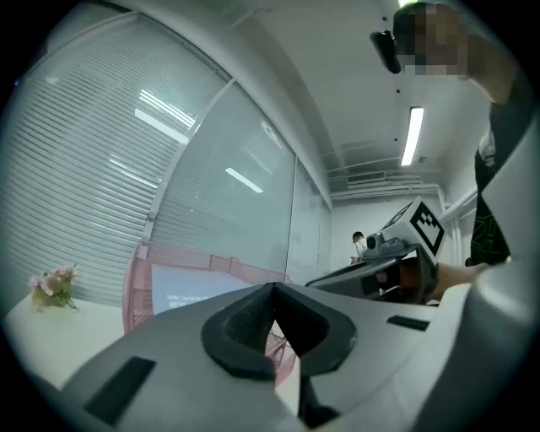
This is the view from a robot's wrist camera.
Estimate depth: the surface at column 379, row 223. Answer in a sentence.
Answer: That's 8.4 ft.
How much distance separates the camera from the surface at column 161, row 142? Tell me briefly.
Answer: Looks like 1.4 ft.
Guess how far the surface at column 159, row 219 is from the lens. Tell me briefly.
Answer: 1.4 ft or so.
If I'm looking through this camera, how far away is the surface at column 340, row 123? Tell me briefly.
Answer: Maybe 6.0 ft.
